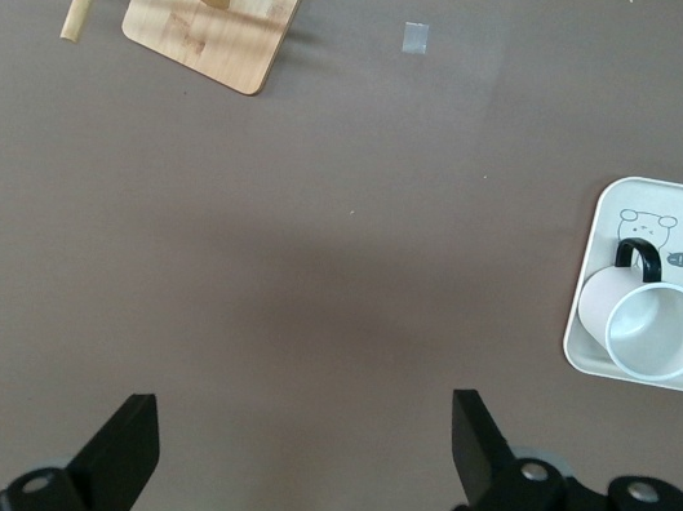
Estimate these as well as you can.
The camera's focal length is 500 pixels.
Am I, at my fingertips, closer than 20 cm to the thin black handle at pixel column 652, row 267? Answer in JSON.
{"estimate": false}
